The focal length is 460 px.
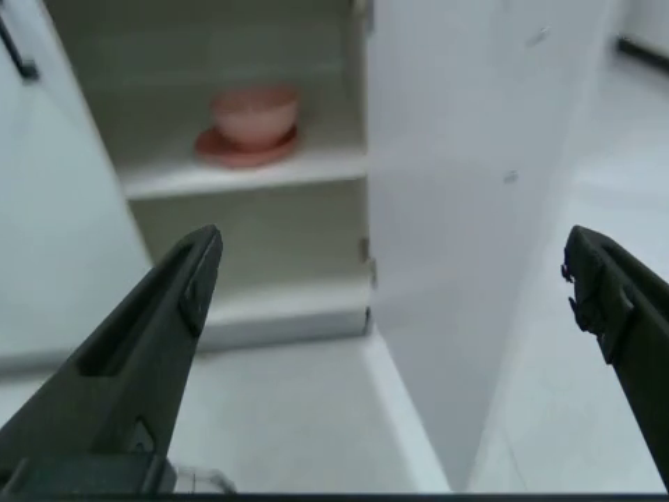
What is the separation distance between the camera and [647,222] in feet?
3.897

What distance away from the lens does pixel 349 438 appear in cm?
76.0

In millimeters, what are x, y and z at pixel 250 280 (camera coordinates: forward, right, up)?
(892, -165, -59)

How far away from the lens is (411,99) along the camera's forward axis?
44.7cm

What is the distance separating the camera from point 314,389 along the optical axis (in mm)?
832

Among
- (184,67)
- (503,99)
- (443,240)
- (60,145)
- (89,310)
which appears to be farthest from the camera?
(184,67)

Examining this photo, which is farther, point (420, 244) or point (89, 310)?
point (89, 310)

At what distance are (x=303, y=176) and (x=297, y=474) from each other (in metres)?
0.474

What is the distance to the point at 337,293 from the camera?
84.9 cm

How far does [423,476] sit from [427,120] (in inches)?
22.07

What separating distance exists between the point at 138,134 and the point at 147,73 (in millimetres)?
325

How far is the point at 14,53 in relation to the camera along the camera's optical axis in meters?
0.525

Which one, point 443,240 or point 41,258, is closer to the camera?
point 443,240

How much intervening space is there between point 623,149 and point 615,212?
386 mm

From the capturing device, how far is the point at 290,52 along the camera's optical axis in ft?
3.441

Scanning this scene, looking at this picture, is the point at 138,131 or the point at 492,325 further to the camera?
the point at 138,131

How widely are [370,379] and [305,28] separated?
30.46 inches

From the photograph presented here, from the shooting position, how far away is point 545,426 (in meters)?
0.756

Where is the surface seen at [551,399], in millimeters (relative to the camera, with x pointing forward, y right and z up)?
(792, 393, -271)

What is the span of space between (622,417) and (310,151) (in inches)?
27.84

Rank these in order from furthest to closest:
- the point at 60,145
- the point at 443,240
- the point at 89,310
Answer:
the point at 89,310, the point at 60,145, the point at 443,240

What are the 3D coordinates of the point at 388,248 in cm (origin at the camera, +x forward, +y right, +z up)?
(65.2, 7.7, 0.2)

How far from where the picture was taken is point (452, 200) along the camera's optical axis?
40.2cm
